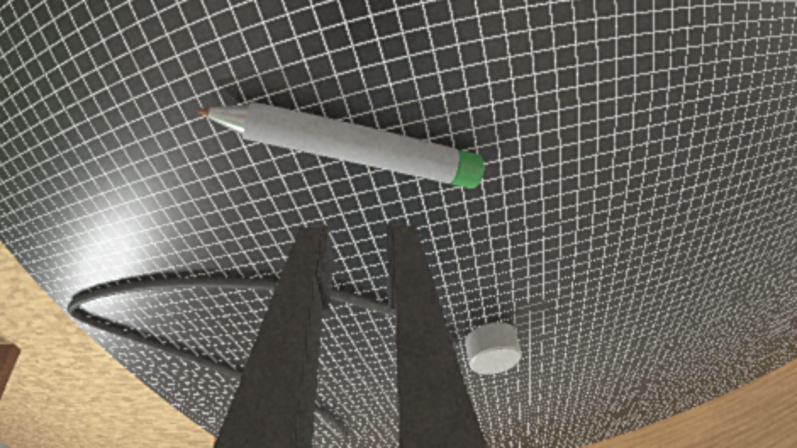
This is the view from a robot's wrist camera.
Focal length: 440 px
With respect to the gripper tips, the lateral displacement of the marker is 0.6 centimeters to the left.
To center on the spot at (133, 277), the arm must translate left.
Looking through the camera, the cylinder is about 27.1 centimeters away.
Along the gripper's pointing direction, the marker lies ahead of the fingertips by 6.3 centimeters.
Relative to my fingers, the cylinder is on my right.
